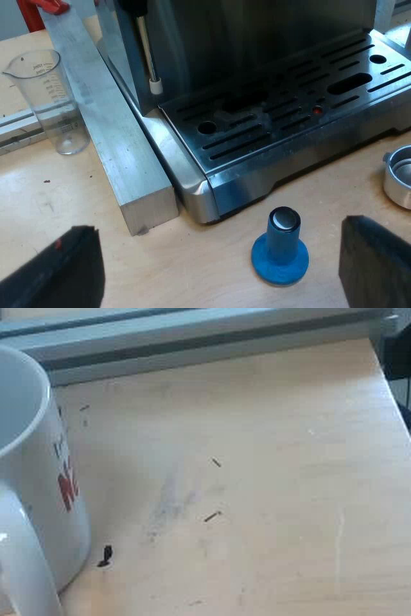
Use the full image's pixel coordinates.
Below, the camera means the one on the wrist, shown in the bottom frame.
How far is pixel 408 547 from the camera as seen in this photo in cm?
41.0

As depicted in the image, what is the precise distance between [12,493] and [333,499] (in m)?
0.166

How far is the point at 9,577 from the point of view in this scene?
33.0cm

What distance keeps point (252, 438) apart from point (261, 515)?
0.055 meters

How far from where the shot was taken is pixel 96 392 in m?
0.507

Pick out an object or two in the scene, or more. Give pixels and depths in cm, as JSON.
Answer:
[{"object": "metal rail", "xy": [200, 320], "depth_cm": 49.3}]

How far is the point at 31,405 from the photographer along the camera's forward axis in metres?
0.384

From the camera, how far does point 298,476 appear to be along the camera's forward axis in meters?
0.448

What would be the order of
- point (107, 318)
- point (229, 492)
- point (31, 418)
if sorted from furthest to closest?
point (107, 318), point (229, 492), point (31, 418)

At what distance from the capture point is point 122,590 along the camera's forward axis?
0.405 m

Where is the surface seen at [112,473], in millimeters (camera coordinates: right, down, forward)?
(-49, 6, 460)

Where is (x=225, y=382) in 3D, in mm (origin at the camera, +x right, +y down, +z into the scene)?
(11, -45, 505)

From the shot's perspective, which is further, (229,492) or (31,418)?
(229,492)

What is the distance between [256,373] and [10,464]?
203 mm

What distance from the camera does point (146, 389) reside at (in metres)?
0.506

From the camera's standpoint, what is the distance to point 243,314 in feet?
1.620

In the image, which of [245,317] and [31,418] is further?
[245,317]

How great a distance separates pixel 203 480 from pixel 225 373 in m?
0.086
